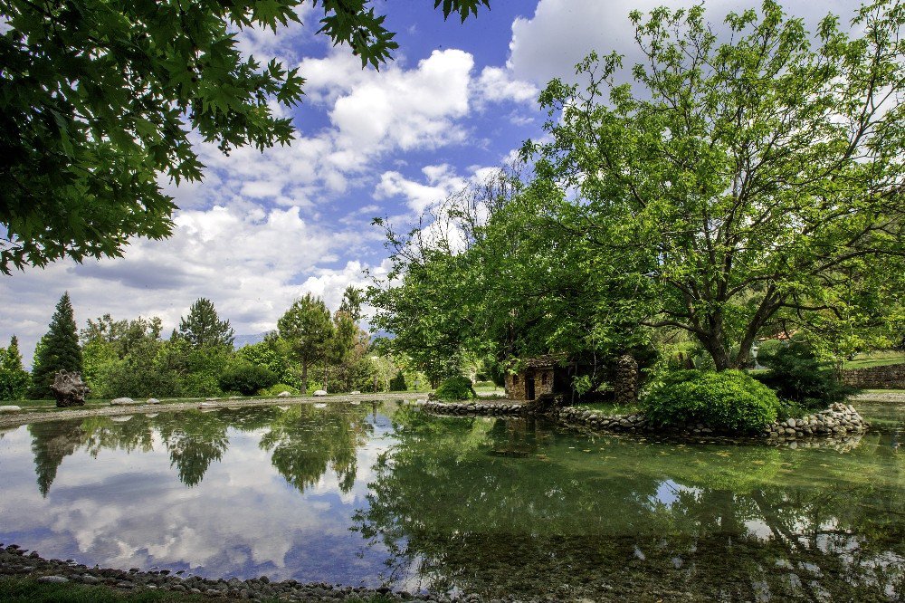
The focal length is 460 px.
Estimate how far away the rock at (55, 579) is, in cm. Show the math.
Endpoints: (38, 579), (68, 579)
Physical span ≈ 23.9 cm
Apparent span = 68 - 38 = 30 px
Distance from the camera = focal length × physical span / apparent span = 460 × 23.9 / 30 = 366.5 cm
